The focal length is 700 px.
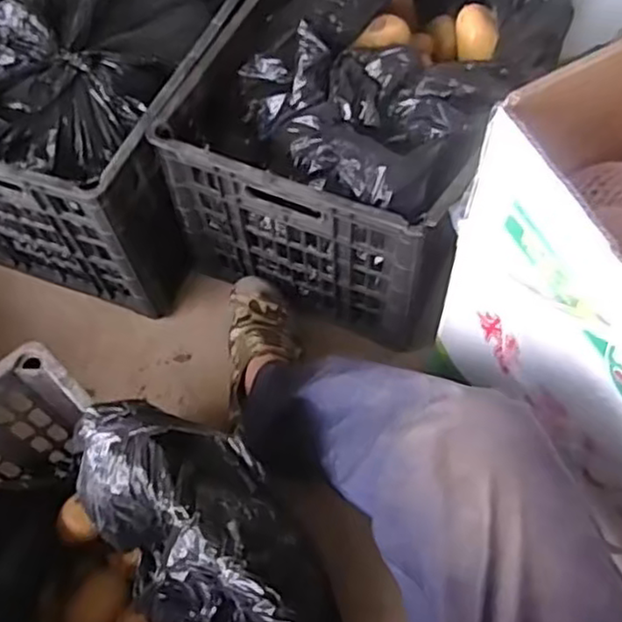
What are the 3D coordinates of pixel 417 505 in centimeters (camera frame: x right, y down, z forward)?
(7.3, 13.4, 47.6)

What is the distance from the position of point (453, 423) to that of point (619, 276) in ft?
0.488

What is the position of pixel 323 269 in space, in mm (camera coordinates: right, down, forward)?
(16, -52, 882)

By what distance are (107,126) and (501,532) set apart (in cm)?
66.9

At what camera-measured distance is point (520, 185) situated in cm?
54.7

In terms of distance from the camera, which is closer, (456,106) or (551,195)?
(551,195)

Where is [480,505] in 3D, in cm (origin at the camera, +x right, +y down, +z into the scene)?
(10.7, 12.4, 43.8)

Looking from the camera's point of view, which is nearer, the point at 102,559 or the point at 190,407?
the point at 102,559

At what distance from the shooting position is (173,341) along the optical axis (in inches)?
38.54

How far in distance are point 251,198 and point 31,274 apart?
0.415 m

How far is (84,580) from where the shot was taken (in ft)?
2.518

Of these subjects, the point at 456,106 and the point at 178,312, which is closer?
the point at 456,106

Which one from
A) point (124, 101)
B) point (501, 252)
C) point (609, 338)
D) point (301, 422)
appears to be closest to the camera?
point (609, 338)

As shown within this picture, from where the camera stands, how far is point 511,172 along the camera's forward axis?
55.1 cm

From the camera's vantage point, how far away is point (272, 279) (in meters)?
0.974

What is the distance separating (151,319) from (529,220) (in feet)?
1.962

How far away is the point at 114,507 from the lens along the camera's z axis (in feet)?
2.072

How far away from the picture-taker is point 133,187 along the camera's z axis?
33.25 inches

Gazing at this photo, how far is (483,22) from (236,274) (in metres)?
0.456

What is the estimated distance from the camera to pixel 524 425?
46.7cm

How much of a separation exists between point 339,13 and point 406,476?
590 millimetres

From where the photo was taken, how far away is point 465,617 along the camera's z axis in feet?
1.429

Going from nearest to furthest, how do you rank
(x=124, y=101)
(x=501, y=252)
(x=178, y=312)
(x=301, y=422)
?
(x=501, y=252), (x=301, y=422), (x=124, y=101), (x=178, y=312)
